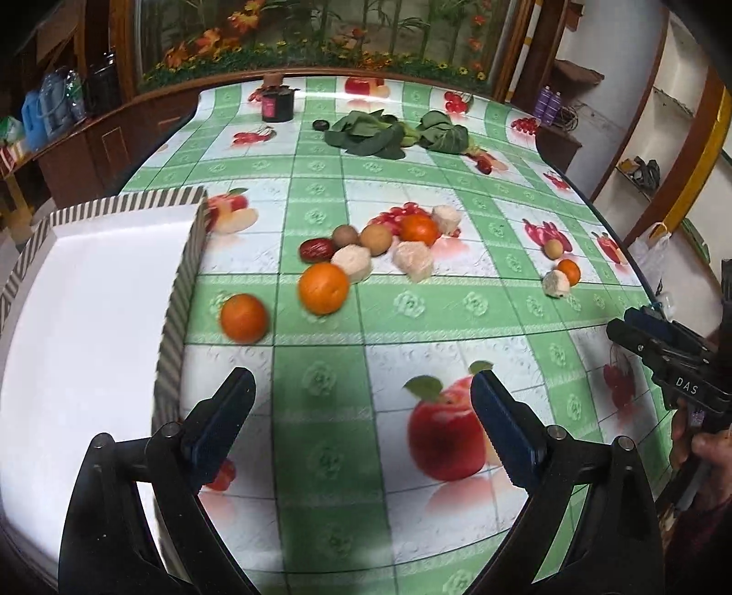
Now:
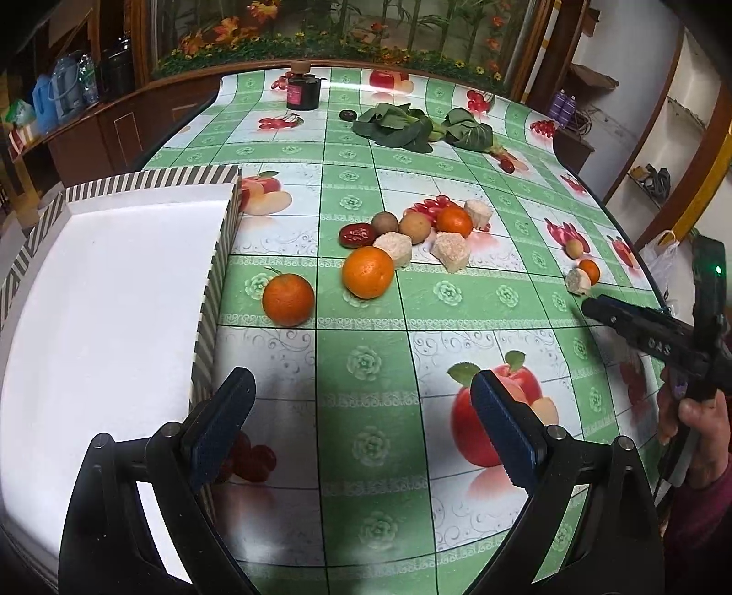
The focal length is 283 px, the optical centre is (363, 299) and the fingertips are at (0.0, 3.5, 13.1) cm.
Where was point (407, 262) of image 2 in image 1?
[367, 274]
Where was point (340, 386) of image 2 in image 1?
[295, 401]
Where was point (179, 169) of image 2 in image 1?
[150, 192]
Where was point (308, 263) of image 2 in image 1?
[269, 281]
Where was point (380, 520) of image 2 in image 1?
[336, 531]
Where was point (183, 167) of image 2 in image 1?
[153, 191]
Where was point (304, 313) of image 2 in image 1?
[260, 331]
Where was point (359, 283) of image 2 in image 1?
[312, 299]
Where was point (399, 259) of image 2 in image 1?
[356, 272]
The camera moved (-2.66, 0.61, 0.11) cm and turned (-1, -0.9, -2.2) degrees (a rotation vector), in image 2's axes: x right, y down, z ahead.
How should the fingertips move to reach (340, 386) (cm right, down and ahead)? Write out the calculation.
Match in image 1: (295, 401)
Lens distortion: too large to triangulate
Depth by eye ≈ 15.4 cm
Right of the camera ≈ -1.3 cm
Down from the camera ≈ 4.9 cm
From the fingertips = (right, down, depth) - fingertips = (-1.3, 4.9, 15.4) - (0.0, 3.5, 13.1) = (-1.3, 1.4, 2.3) cm
Between the fingers? no
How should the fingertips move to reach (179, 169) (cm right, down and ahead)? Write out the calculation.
Match in image 1: (150, 192)
Lens distortion: too large to triangulate
Depth by eye ≈ 19.7 cm
Right of the camera ≈ -16.8 cm
Down from the camera ≈ -11.8 cm
From the fingertips = (right, down, depth) - fingertips = (-16.8, -11.8, 19.7) - (0.0, 3.5, 13.1) = (-16.8, -15.3, 6.6) cm
Between the fingers? no
